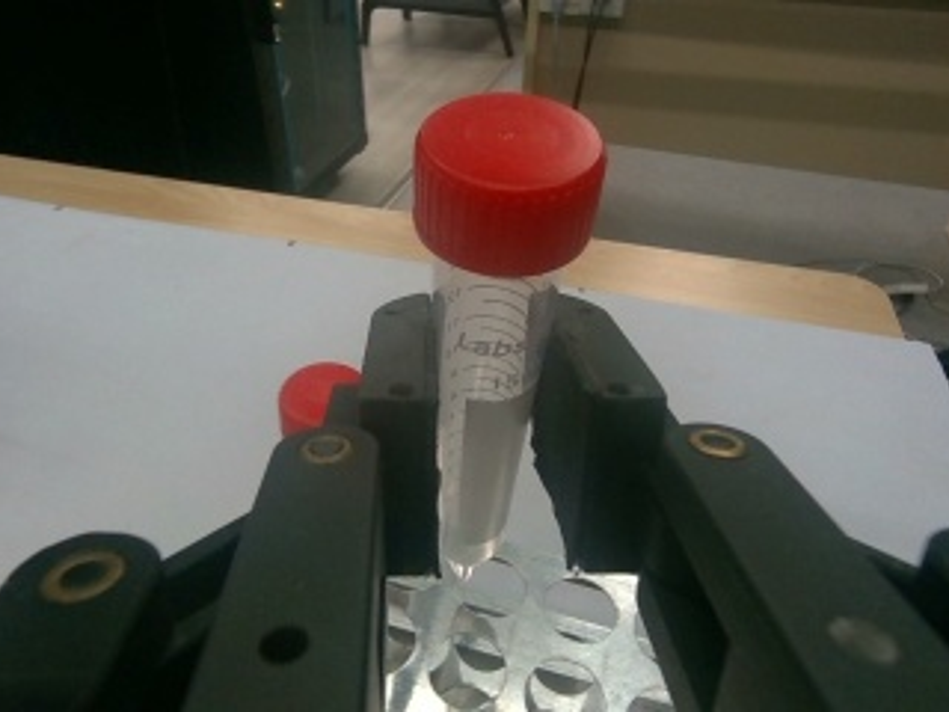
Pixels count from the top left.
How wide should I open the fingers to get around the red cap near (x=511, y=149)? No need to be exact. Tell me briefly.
About 2 centimeters, judging by the image.
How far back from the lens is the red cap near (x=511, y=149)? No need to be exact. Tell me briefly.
6 centimeters or so.
